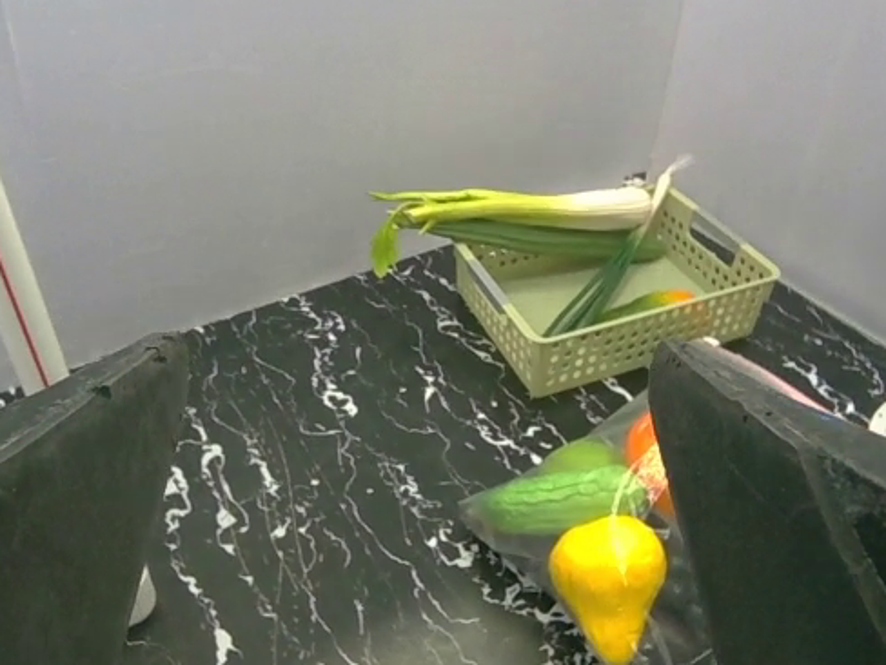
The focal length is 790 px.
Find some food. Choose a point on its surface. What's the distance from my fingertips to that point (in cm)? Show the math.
Where the fingertips would meet: pixel (414, 356), depth ≈ 14.9 cm
Food: pixel (609, 553), depth ≈ 50.0 cm
Forward = object depth - fingertip depth = 50.0 - 14.9 = 35.1 cm
Right of the fingertips ≈ 11.9 cm
Down from the fingertips ≈ 16.8 cm
Straight-line distance = √(forward² + right² + down²) = √(35.1² + 11.9² + 16.8²) = 40.7 cm
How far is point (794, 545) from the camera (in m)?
0.093
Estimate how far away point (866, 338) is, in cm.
84.5
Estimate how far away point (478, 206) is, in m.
0.825
